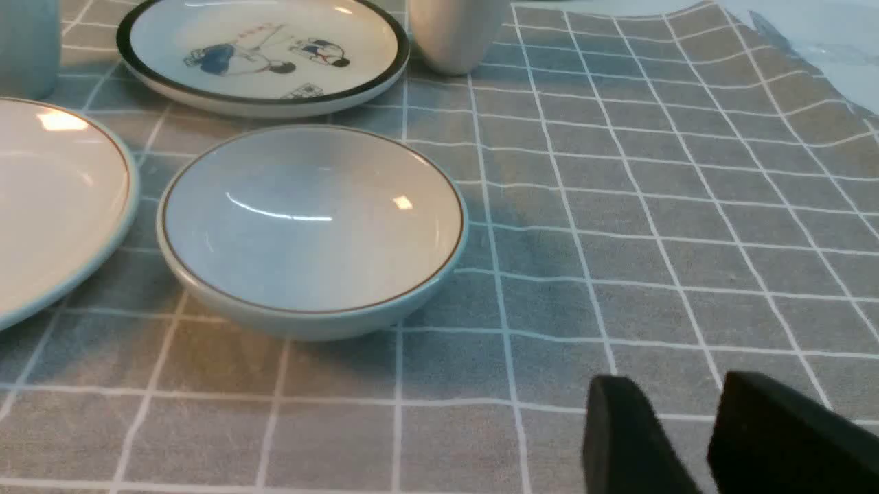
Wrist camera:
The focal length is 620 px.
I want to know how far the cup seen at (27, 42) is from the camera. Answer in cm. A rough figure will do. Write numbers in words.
thirty-six centimetres
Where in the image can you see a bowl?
(312, 227)
